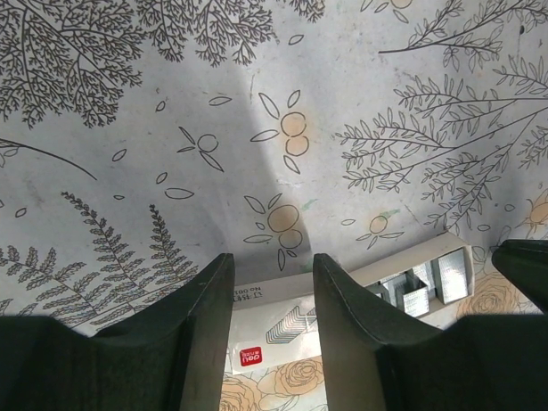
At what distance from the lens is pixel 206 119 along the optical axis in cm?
13.1

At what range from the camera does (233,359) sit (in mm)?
148

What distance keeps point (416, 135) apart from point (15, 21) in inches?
5.53

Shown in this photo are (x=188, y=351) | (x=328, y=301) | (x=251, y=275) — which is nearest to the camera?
(x=188, y=351)

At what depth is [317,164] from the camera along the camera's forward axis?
14.8 centimetres

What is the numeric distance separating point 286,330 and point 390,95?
3.92 inches

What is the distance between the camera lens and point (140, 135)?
0.420ft

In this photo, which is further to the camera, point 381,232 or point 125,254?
point 381,232

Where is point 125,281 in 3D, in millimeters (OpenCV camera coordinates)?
(-56, 29, 145)

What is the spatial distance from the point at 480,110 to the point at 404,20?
0.052m

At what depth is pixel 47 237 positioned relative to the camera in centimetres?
13.2

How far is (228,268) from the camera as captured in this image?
12.5cm

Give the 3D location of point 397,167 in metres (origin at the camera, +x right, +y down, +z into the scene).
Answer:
(0.051, -0.016, 0.157)

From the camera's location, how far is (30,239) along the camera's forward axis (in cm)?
13.1

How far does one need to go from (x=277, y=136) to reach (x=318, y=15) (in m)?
0.043

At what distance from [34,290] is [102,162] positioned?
0.177 ft

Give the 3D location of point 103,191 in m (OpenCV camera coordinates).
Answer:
(-0.058, -0.005, 0.131)

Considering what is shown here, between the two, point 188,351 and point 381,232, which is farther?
point 381,232

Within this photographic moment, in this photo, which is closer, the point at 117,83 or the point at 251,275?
the point at 117,83

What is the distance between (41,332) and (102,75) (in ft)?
0.346

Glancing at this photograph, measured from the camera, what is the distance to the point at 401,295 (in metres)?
0.168

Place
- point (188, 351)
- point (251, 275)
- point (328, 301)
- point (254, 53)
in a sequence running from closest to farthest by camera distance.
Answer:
point (188, 351)
point (328, 301)
point (254, 53)
point (251, 275)

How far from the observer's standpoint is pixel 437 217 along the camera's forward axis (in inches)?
6.72
